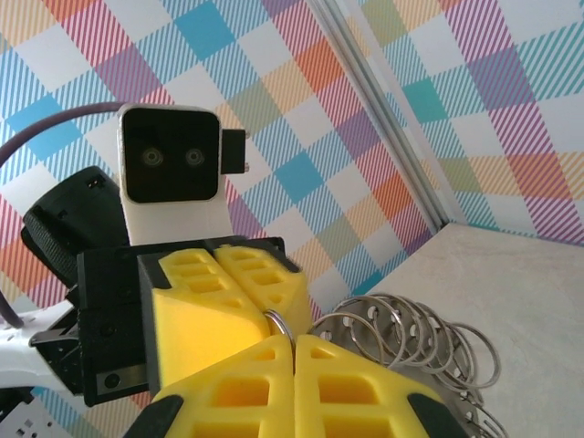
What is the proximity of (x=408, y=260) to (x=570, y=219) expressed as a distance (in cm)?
31.8

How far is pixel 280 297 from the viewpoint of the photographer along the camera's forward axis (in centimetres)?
11.1

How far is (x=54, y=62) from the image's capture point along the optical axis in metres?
0.636

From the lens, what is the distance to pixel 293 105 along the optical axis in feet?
2.544

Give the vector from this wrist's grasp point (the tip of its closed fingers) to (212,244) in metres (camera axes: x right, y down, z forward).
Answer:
(-0.035, -0.025, 0.066)

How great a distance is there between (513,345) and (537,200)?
0.273m

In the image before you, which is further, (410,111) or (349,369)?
(410,111)

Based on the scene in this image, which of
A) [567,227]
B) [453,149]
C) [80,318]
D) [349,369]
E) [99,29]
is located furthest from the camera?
[453,149]

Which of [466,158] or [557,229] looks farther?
[466,158]

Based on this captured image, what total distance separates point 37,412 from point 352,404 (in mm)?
491

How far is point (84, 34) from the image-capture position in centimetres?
64.4

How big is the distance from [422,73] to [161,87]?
0.499 metres

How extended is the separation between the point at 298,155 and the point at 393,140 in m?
0.233

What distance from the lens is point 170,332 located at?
0.101 m

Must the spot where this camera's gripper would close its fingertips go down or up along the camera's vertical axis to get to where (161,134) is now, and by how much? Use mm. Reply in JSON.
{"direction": "up", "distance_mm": 72}

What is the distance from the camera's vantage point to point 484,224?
2.578 feet

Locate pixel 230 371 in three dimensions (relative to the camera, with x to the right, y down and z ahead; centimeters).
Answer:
(-1.2, 3.1, 7.3)

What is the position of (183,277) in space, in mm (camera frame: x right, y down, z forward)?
(-34, 19, 119)

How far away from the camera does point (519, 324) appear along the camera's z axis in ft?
1.726

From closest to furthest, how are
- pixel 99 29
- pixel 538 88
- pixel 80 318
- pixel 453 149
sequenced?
pixel 80 318
pixel 538 88
pixel 99 29
pixel 453 149

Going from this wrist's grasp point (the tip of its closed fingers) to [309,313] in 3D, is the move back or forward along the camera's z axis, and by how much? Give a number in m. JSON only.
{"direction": "forward", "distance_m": 0.028}

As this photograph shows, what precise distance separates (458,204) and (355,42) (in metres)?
0.433

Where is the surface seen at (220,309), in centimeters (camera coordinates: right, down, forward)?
(-1.8, 2.4, 9.5)

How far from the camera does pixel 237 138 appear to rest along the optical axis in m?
0.174

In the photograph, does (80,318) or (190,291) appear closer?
(190,291)

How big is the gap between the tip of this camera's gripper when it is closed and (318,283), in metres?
0.763

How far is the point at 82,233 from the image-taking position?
0.727 feet
